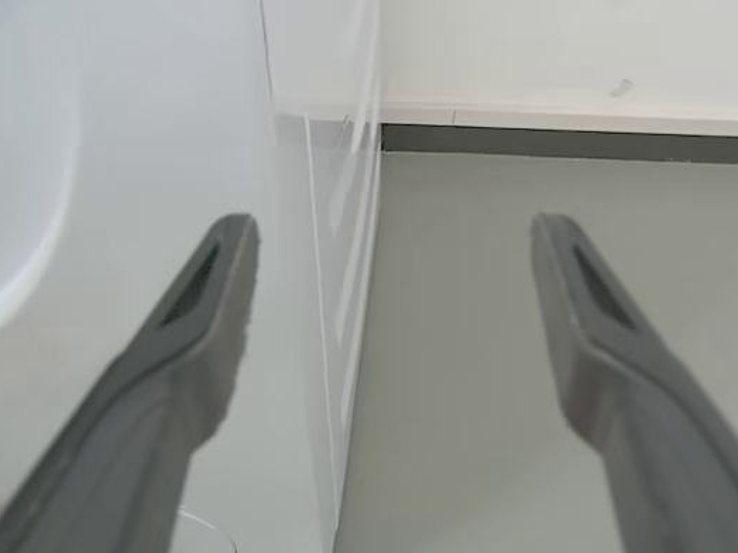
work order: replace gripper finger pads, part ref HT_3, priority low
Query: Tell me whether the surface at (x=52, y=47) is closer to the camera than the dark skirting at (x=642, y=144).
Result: Yep
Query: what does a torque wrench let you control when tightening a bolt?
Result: how much torque you apply
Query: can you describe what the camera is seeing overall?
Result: two grey gripper fingers reach in from the bottom corners, open with nothing between them. a glossy white surface with a curved edge fills the left side, next to a plain grey-green area on the right. along the top right there's an off-white surface with a dark strip beneath it.
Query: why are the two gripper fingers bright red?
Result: they aren't red, both fingers are grey.
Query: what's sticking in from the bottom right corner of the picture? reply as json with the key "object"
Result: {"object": "gripper finger"}
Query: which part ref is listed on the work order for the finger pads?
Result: the part ref listed is HT_3.
